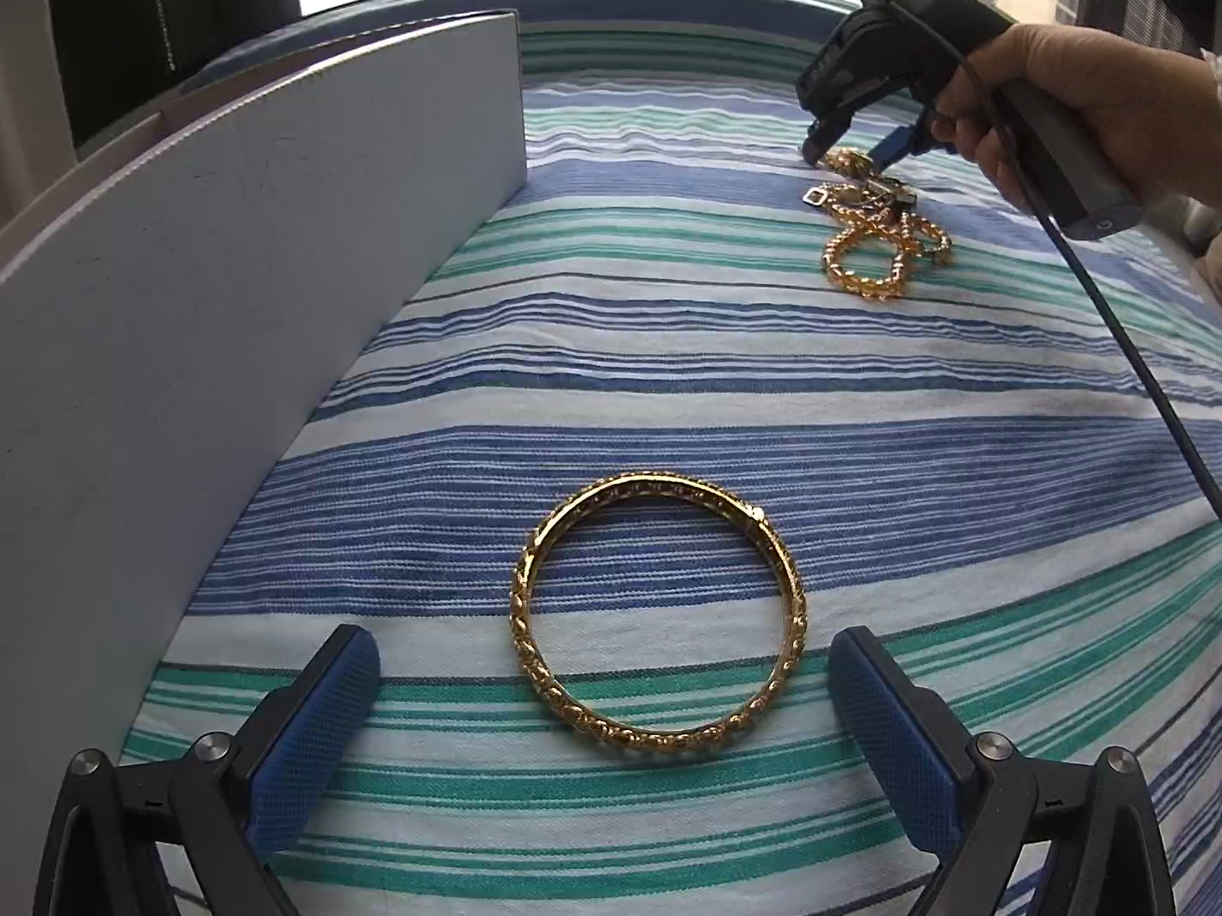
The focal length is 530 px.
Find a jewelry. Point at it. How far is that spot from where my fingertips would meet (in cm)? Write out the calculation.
Where the fingertips would meet: pixel (600, 625), depth: about 13.1 cm
Jewelry: pixel (628, 485), depth: about 13.2 cm
Ahead = object depth - fingertip depth = 13.2 - 13.1 = 0.1 cm
Right of the fingertips: about 0.7 cm
Down from the fingertips: about -3.5 cm
Distance = sqrt(ahead^2 + right^2 + down^2) = sqrt(0.1^2 + 0.7^2 + (-3.5)^2) = 3.6 cm
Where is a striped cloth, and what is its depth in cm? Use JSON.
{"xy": [972, 481], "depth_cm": 13.8}
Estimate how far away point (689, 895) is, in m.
0.081
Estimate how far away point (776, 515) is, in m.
0.132
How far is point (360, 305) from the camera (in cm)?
16.2
